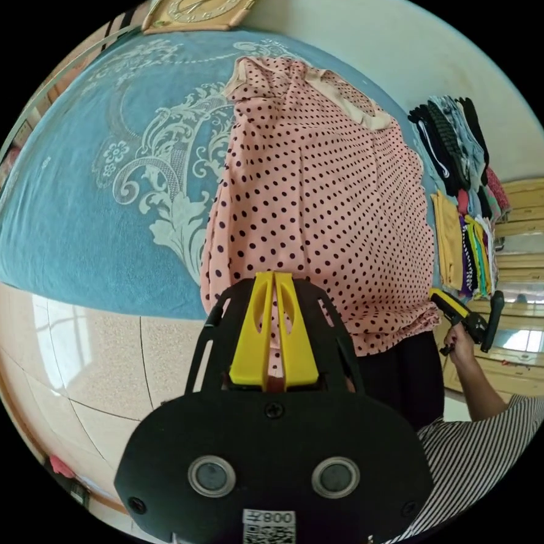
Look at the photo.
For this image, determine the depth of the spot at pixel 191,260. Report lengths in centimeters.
19.3 cm.

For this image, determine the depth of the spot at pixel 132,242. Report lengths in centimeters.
16.7 cm.

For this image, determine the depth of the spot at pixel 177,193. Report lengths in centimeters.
18.9 cm.

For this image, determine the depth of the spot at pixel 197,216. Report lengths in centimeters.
19.7 cm.

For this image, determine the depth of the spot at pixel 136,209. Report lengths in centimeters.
16.9 cm.

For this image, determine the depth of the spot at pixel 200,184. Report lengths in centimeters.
20.0 cm.

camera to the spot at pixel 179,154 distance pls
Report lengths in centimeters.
19.0 cm.

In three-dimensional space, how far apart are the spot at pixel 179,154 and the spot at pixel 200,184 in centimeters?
6.3 cm.

